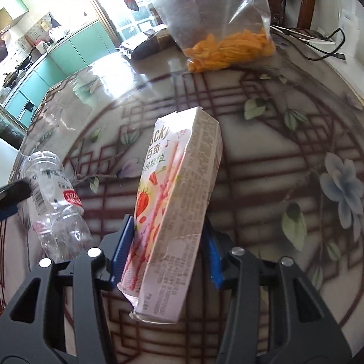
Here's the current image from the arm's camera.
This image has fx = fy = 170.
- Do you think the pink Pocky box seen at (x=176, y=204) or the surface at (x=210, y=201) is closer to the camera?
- The pink Pocky box seen at (x=176, y=204).
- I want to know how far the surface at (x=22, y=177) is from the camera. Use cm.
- About 13.7 cm.
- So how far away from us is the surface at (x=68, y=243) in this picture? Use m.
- About 0.122 m.
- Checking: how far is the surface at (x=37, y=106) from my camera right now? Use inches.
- About 54.6 in.
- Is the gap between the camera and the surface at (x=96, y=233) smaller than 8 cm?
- No.
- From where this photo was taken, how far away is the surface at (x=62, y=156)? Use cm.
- About 22.2 cm.
